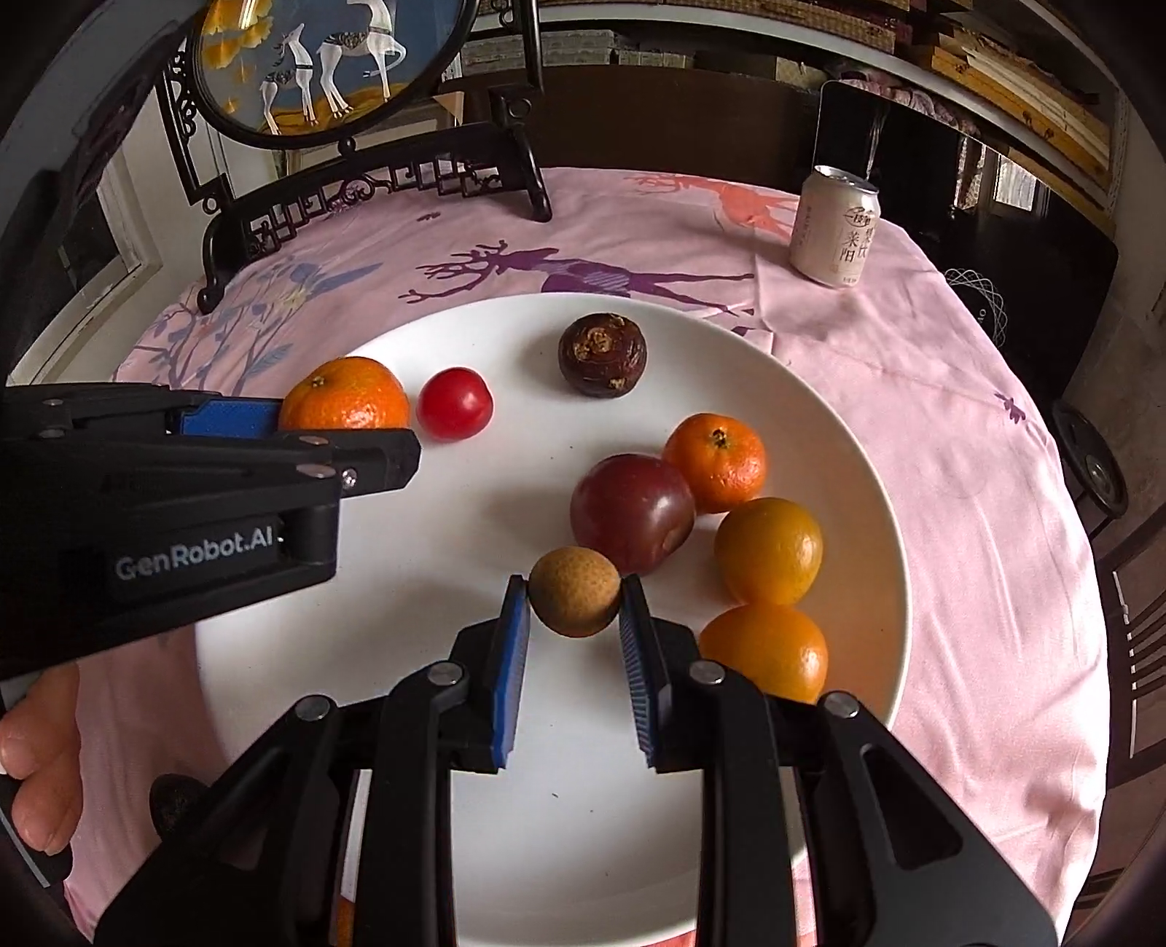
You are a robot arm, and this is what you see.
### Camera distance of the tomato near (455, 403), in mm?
174 millimetres.

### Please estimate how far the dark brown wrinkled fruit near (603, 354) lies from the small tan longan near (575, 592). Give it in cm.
11.6 centimetres.

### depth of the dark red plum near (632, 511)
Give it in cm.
13.1 centimetres.

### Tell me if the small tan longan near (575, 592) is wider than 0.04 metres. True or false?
False.

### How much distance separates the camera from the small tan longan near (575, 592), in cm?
10.9 centimetres.

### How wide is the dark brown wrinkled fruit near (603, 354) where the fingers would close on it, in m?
0.039 metres.

